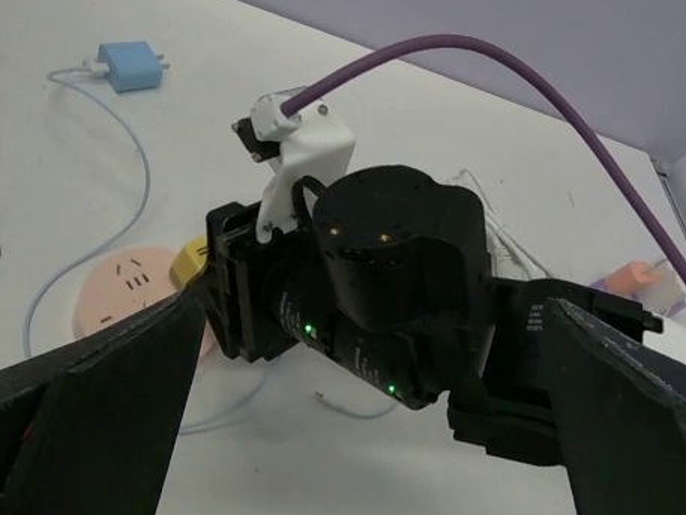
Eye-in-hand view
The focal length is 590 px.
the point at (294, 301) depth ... 0.329 m
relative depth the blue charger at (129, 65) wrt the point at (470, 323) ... 0.298 m
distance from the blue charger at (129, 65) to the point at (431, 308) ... 0.426 m
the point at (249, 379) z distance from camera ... 0.474 m
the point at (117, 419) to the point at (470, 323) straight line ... 0.173 m
